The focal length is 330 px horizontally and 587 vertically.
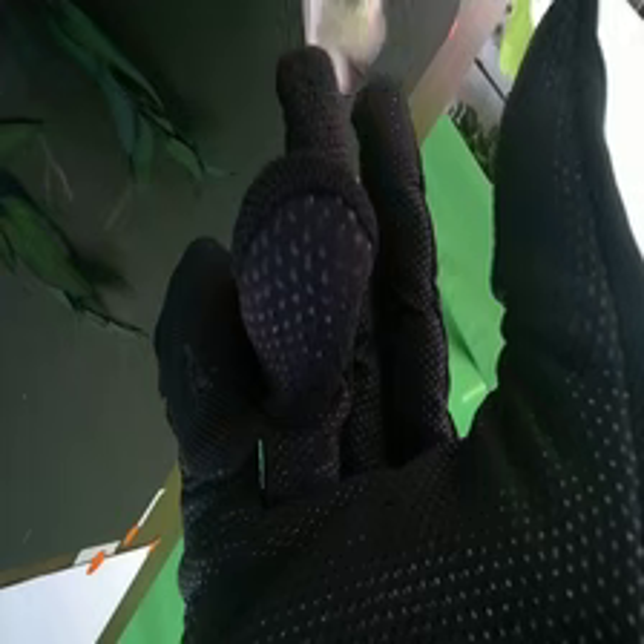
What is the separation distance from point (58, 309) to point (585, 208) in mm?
155

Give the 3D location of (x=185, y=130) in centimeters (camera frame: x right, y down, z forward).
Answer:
(-5.5, -4.2, 12.7)

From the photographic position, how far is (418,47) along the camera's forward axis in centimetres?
26.6

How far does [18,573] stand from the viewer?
0.16 meters

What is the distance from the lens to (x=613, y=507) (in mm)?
53

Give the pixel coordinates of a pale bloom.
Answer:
(346, 30)

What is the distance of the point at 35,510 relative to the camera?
0.496ft

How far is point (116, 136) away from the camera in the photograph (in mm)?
107

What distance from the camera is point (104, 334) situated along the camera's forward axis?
0.453ft

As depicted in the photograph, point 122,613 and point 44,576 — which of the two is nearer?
point 44,576

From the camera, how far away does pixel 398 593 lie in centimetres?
5.8

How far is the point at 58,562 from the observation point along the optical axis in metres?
0.18

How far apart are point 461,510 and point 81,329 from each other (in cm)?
14.1

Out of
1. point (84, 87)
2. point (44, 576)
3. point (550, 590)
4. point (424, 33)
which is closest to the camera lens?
point (550, 590)

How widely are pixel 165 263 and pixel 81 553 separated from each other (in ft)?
0.43

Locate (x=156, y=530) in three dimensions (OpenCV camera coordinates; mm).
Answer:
(-140, 98, 268)

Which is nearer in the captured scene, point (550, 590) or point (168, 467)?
point (550, 590)
